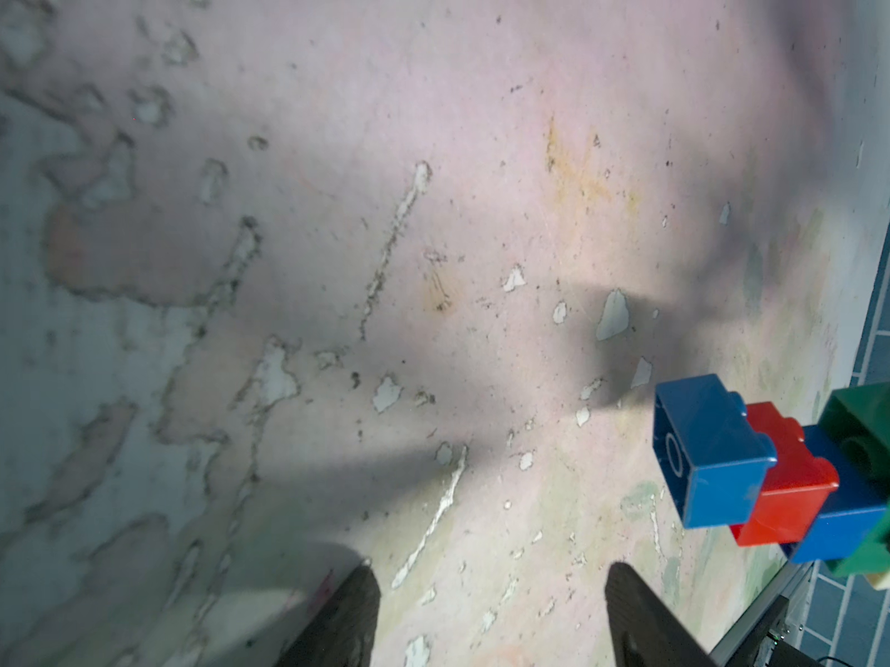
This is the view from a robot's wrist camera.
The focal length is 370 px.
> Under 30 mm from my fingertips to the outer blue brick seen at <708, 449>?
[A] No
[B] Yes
[A] No
